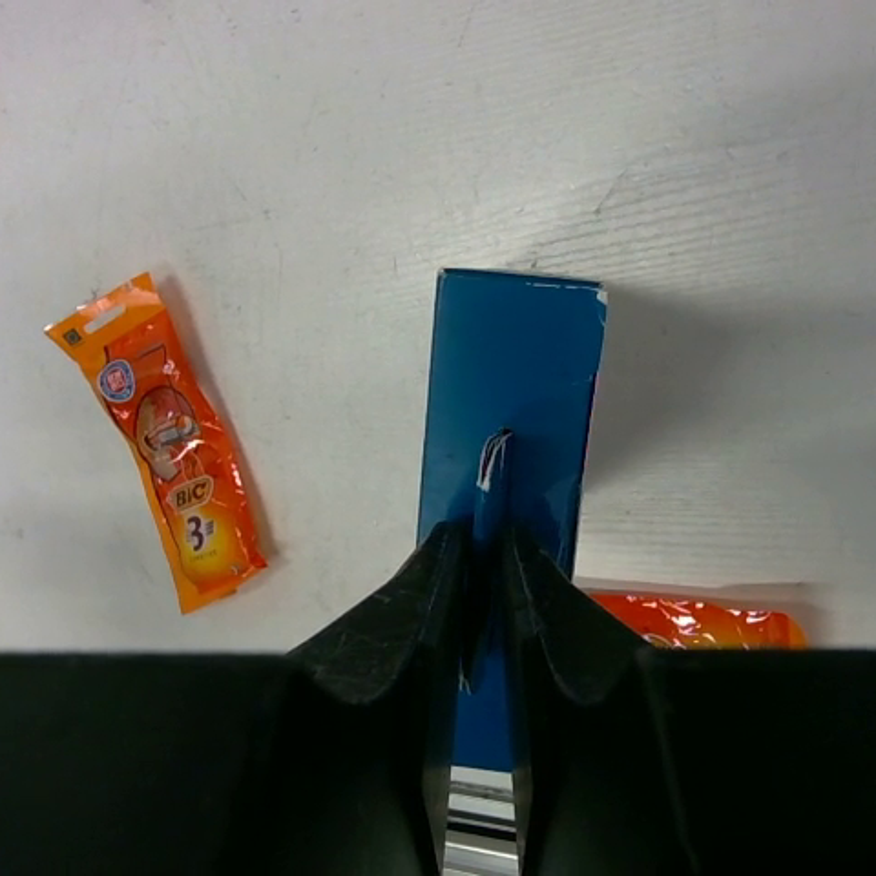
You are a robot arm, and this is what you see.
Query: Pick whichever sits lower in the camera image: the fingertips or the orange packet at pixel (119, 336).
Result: The fingertips
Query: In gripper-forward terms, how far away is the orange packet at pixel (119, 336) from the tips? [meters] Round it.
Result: 0.22 m
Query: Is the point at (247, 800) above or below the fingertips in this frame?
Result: Below
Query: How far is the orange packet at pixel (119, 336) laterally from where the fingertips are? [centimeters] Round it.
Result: Left 20 cm
